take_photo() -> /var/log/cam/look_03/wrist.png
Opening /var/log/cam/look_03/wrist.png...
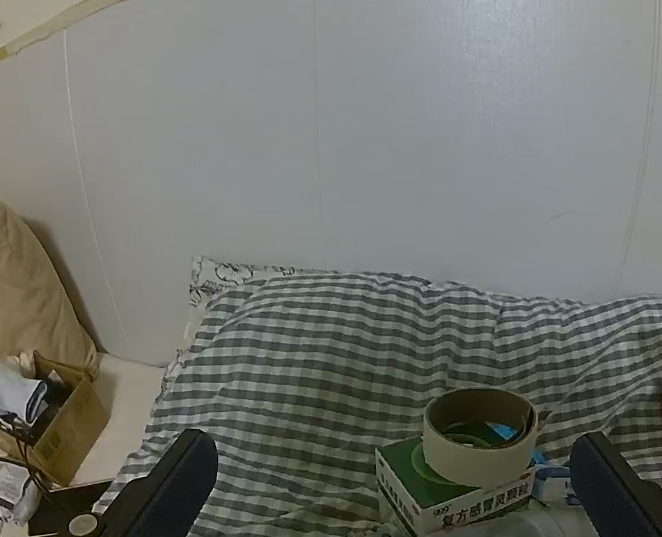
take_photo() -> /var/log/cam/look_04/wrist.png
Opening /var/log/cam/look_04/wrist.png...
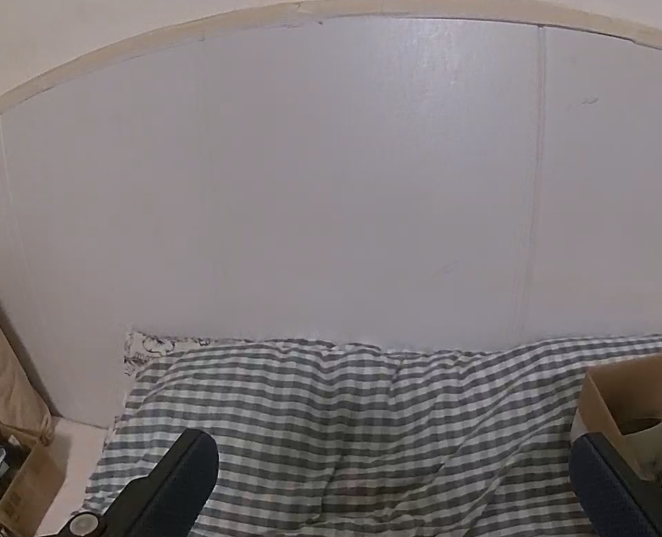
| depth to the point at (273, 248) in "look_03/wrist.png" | 21.7 inches |
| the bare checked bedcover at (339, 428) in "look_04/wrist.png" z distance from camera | 17.3 inches |
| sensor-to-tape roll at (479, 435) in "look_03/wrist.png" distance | 10.6 inches |
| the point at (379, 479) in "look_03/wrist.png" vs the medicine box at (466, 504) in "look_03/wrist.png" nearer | the medicine box at (466, 504) in "look_03/wrist.png" |
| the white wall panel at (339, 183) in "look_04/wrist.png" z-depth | 19.1 inches |
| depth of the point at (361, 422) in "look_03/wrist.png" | 14.6 inches |
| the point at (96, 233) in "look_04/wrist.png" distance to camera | 21.5 inches |
